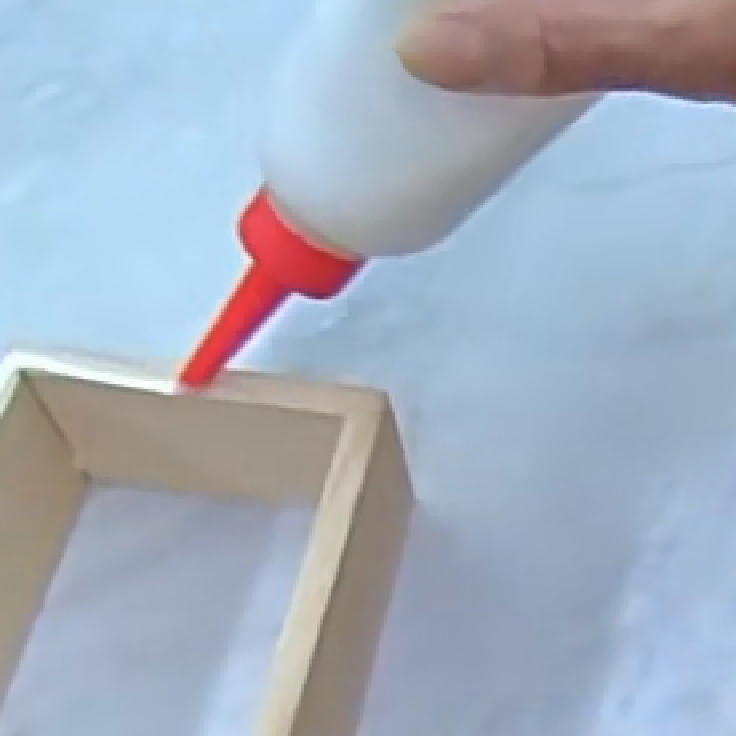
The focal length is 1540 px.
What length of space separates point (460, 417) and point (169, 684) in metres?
0.106

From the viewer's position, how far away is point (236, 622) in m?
0.413

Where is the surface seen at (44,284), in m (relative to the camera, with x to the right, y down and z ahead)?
(-0.097, -0.026, 0.479)

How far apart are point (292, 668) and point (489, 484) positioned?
0.324 feet

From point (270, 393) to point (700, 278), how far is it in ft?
0.462

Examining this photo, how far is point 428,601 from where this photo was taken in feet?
1.330

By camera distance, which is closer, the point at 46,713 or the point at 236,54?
the point at 46,713

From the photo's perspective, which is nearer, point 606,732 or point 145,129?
point 606,732

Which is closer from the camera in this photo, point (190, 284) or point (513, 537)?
point (513, 537)

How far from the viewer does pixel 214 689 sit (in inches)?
15.93

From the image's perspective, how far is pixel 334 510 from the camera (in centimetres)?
35.9

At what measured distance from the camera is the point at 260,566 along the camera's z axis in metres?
0.419

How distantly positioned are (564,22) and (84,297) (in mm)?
223

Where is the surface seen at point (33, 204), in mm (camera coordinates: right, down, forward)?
(-104, -52, 496)

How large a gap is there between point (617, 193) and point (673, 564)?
12.0 centimetres

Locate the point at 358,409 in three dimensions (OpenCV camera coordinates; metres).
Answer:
(-0.002, 0.010, 0.370)

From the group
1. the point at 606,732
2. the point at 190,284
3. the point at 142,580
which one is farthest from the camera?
the point at 190,284

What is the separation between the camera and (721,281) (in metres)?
0.443

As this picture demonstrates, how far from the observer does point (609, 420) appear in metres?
0.429

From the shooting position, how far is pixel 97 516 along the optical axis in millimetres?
436

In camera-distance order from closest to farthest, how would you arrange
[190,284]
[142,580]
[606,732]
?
[606,732]
[142,580]
[190,284]

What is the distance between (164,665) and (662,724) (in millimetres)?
129

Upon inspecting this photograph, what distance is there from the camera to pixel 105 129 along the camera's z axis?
1.679 ft
